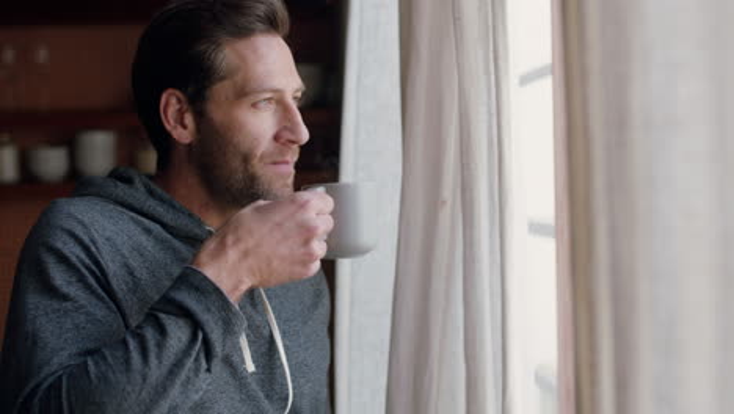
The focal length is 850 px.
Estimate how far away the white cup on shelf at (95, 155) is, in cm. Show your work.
Endpoints: (95, 129), (95, 176)
Actual size ≈ 14.8 cm
Size in pixels = 176 - 129 = 47 px
Depth = focal length * actual size / size in pixels = 850 * 14.8 / 47 = 267.7 cm
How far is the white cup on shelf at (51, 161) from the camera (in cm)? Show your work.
Endpoints: (27, 162), (70, 162)
Actual size ≈ 13.6 cm
Size in pixels = 70 - 27 = 43 px
Depth = focal length * actual size / size in pixels = 850 * 13.6 / 43 = 268.8 cm
